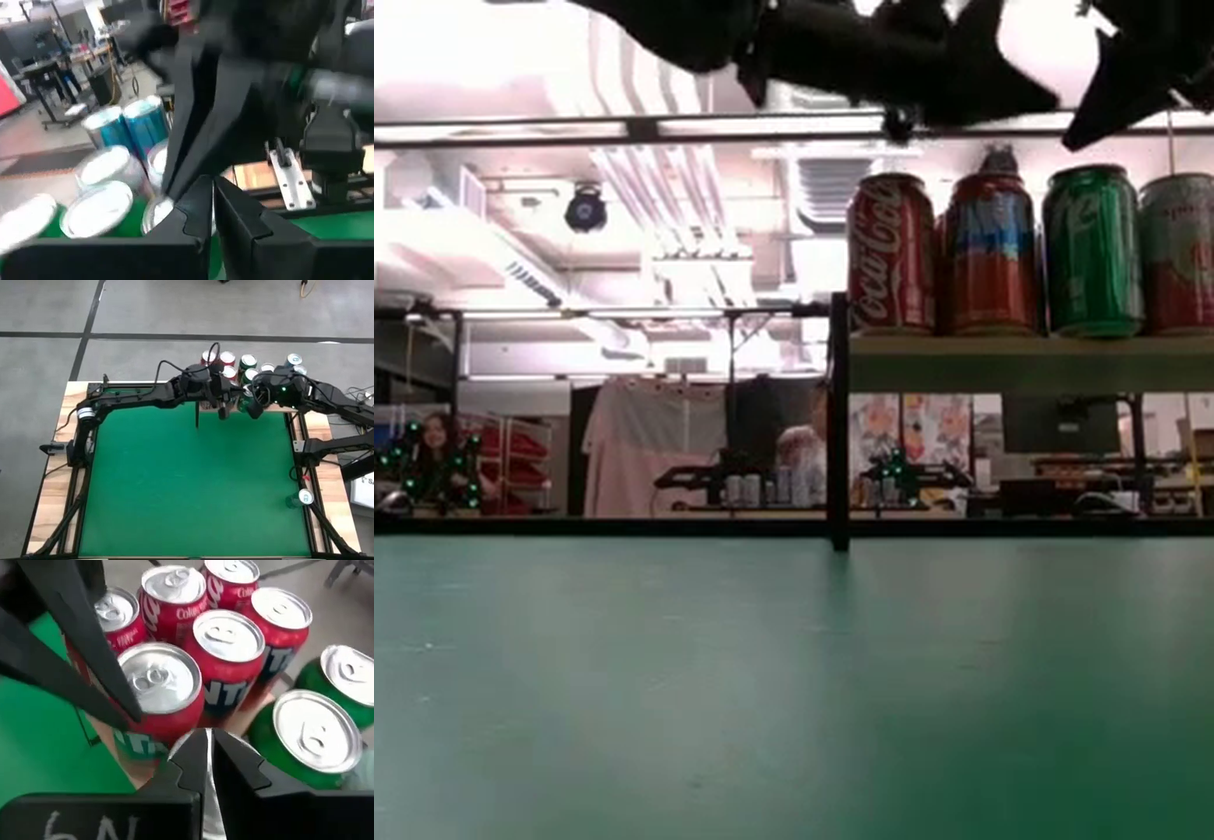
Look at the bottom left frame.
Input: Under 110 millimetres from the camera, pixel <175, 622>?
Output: no
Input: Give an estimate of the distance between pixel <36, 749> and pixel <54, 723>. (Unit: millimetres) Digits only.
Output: 47
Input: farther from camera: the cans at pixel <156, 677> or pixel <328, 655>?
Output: pixel <328, 655>
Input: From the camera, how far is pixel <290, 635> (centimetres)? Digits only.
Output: 20.1
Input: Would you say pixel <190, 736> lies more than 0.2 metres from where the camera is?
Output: no
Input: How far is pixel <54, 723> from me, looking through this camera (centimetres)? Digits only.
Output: 41.1
